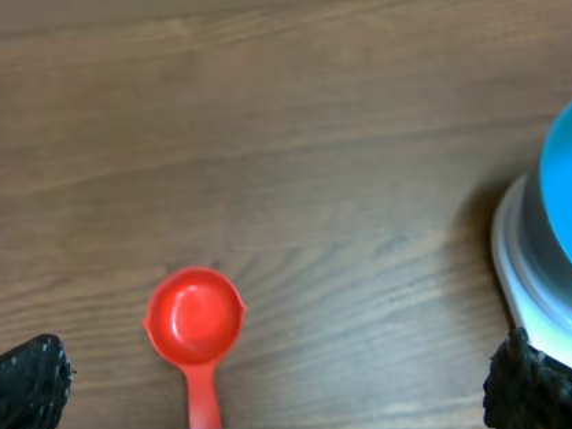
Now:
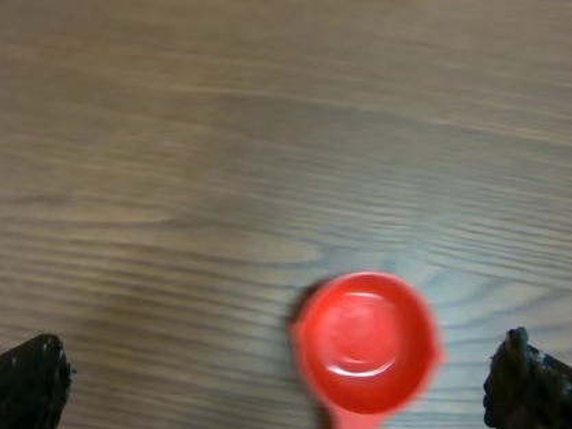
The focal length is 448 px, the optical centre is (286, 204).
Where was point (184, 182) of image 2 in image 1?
[60, 251]
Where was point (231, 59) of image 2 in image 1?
[77, 155]
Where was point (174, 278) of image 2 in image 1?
[66, 320]
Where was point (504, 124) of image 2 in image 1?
[280, 141]
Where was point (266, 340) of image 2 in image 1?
[140, 341]
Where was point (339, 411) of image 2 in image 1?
[186, 369]
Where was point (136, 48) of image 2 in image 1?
[7, 168]
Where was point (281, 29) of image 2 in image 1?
[110, 123]
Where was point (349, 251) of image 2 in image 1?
[186, 262]
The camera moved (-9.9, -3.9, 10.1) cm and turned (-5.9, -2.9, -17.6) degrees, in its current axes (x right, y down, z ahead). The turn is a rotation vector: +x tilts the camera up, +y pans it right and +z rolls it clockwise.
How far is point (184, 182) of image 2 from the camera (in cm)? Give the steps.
Same point in image 1: (60, 251)
Lens distortion: small
Corrected for the turn = (60, 251) rotated by (5.9, 2.9, 17.6) degrees = (90, 139)
Parallax in x = 90 − 184 = -94 px
Pixels from centre = 90 − 286 = -196 px
Depth = (focal length × move right − pixels from centre × move ahead) ÷ parallax = (448 × (-9.9) − (-196) × 10.1) ÷ (-94) = (-4435.2 − (-1979.6)) ÷ (-94) = -2455.6 ÷ (-94) = 26.1 cm
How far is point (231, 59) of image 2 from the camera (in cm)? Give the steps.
Same point in image 1: (77, 155)
Lens distortion: small
Corrected for the turn = (77, 155) rotated by (5.9, 2.9, 17.6) degrees = (131, 52)
Parallax in x = 131 − 231 = -100 px
Pixels from centre = 131 − 286 = -155 px
Depth = (focal length × move right − pixels from centre × move ahead) ÷ parallax = (448 × (-9.9) − (-155) × 10.1) ÷ (-100) = (-4435.2 − (-1565.5)) ÷ (-100) = -2869.7 ÷ (-100) = 28.7 cm
